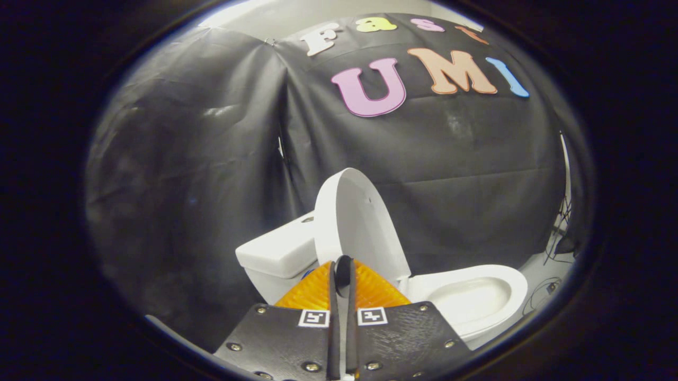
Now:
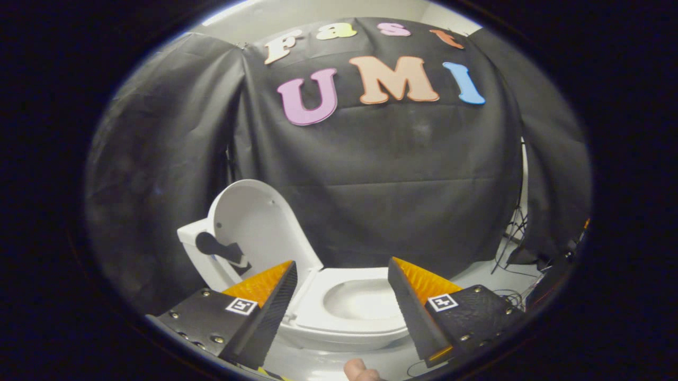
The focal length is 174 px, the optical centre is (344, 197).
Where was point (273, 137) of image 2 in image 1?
[335, 131]
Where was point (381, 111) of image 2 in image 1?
[451, 102]
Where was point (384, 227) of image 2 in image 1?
[466, 225]
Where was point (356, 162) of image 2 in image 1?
[436, 155]
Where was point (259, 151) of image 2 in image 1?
[318, 147]
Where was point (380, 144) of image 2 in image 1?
[457, 135]
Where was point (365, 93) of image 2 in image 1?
[434, 83]
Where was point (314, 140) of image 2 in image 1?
[385, 133]
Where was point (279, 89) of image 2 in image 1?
[334, 79]
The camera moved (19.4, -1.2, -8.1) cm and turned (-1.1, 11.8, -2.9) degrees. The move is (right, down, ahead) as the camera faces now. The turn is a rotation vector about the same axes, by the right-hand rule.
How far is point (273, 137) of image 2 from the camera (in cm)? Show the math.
Same point in image 1: (335, 131)
Lens distortion: too large to triangulate
Depth by eye ≈ 80.6 cm
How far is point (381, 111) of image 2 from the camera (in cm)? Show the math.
Same point in image 1: (451, 102)
Lens distortion: too large to triangulate
Depth by eye ≈ 67.4 cm
